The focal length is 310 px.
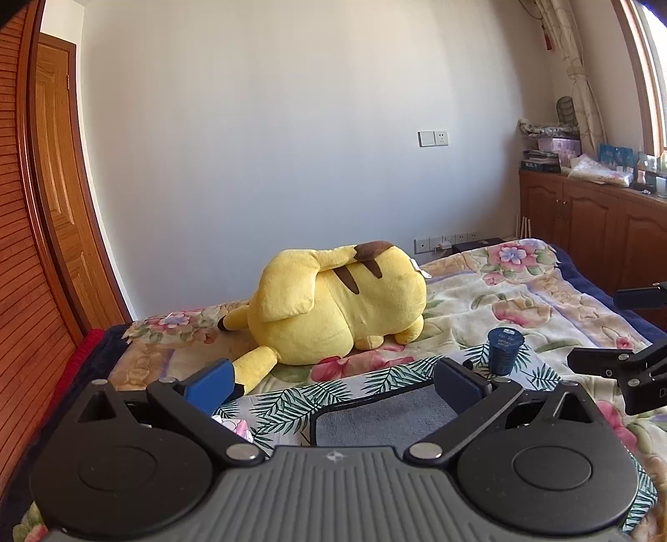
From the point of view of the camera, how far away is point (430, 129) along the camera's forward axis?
1435 mm

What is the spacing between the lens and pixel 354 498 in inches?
1.84

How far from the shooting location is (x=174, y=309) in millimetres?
1669

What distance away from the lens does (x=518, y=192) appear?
1.62m

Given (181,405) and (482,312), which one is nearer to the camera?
(181,405)

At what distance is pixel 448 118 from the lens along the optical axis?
1.42 m

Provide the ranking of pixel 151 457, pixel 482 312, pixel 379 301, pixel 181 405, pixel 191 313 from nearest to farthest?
1. pixel 151 457
2. pixel 181 405
3. pixel 379 301
4. pixel 482 312
5. pixel 191 313

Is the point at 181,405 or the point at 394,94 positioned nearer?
the point at 181,405

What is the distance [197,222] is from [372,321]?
125.4 cm

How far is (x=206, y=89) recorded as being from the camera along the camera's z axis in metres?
1.22

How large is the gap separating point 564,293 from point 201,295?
171.1 centimetres

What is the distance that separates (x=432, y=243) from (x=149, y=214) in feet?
5.21

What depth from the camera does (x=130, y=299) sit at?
63.15 inches

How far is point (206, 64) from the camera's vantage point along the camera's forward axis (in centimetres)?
116.0

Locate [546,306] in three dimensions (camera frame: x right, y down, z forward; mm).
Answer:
(537, 45, 664)

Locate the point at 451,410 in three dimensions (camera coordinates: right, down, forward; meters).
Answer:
(0.174, 0.185, 0.426)

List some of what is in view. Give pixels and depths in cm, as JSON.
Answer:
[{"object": "floral bedspread", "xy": [521, 292], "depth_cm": 74.4}, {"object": "small blue cup", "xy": [505, 350], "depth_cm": 45.5}, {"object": "big yellow plush toy", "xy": [338, 309], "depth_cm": 61.8}]

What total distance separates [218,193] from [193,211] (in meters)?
0.17
